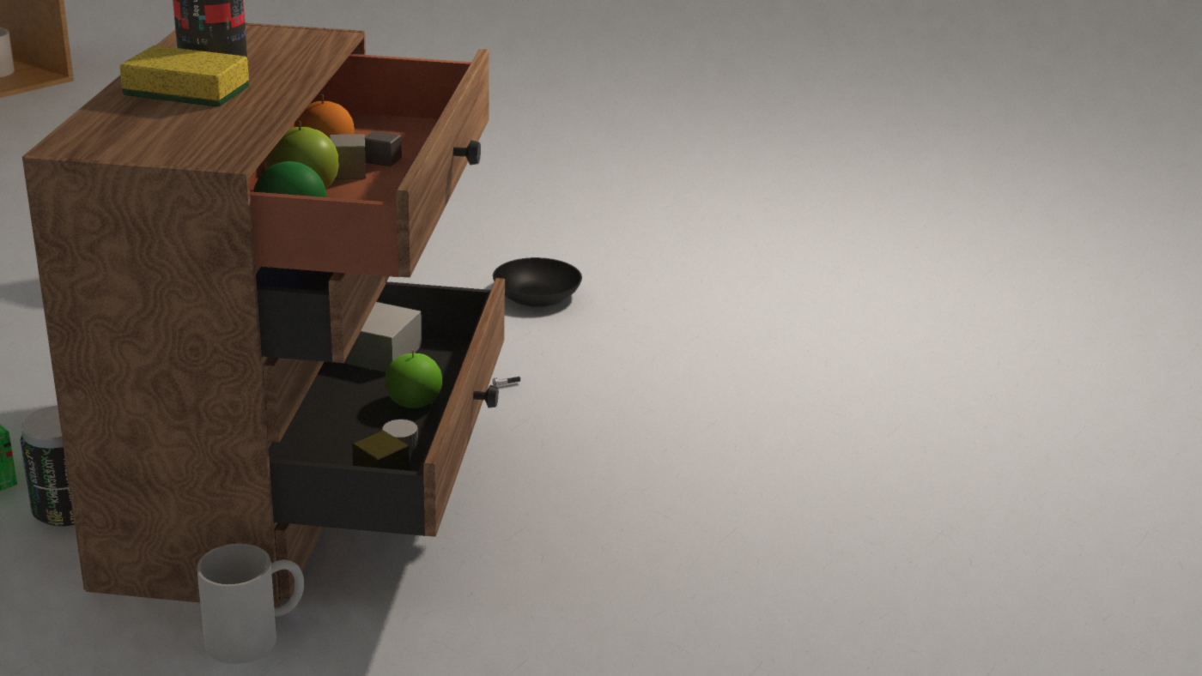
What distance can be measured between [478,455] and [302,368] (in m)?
0.38

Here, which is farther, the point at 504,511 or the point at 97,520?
the point at 504,511

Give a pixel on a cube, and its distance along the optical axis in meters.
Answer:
(350, 155), 1.757 meters

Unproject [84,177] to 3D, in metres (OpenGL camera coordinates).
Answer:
(-0.499, 0.156, -1.530)

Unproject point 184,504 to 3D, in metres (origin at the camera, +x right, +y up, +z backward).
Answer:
(-0.447, -0.179, -1.698)

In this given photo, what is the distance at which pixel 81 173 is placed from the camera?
5.017ft

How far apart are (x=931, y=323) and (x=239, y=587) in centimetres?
122.6

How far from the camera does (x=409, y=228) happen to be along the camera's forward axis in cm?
153.0

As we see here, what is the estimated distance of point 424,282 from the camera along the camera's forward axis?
2498 millimetres

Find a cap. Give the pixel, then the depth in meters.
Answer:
(403, 431), 1.840 meters

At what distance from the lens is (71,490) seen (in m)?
1.71

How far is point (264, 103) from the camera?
169.0cm

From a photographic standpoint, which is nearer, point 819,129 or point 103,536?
point 103,536

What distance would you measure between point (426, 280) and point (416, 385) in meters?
0.63

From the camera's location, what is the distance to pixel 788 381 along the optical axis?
7.401 ft

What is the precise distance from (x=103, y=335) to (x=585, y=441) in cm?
69.7

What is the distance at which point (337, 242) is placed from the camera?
5.077 ft

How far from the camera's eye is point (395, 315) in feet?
6.67

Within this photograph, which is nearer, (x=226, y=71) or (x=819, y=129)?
(x=226, y=71)
